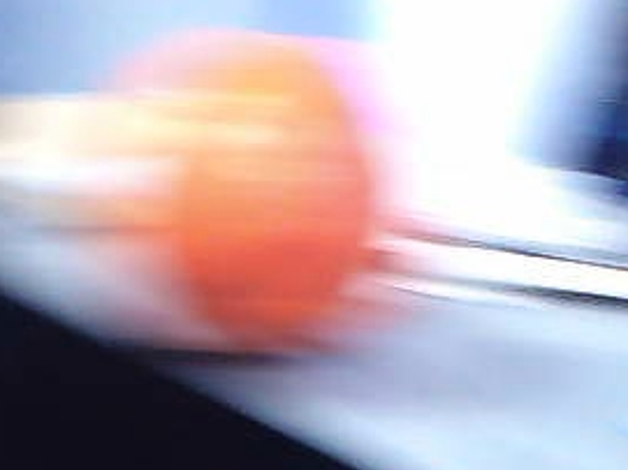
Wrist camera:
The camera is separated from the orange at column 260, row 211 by 0.221 meters.
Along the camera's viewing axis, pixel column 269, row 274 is 0.224 meters out.
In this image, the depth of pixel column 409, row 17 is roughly 0.885 meters.
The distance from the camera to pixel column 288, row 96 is 0.229 meters.
